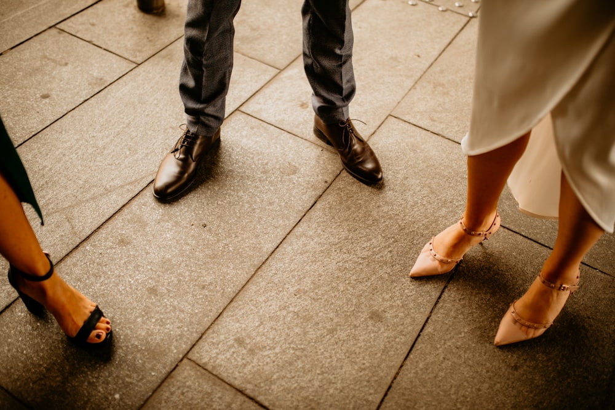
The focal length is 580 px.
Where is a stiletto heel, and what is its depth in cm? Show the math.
Location: (41, 308)
Opposite edges: (9, 269), (107, 345)
Size in pixels = √((107 - 9)² + (345 - 269)²) = 124 px
Actual size ≈ 24.0 cm
Distance = focal length × actual size / size in pixels = 580 × 24.0 / 124 = 112.3 cm
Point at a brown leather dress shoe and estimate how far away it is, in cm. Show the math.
Location: (181, 164)
Opposite edges: (157, 197), (218, 128)
Size in pixels = √((218 - 157)² + (197 - 128)²) = 92 px
Actual size ≈ 22.0 cm
Distance = focal length × actual size / size in pixels = 580 × 22.0 / 92 = 138.7 cm
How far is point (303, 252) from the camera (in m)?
1.305
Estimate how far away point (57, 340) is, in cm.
114.9
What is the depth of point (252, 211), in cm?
137.3
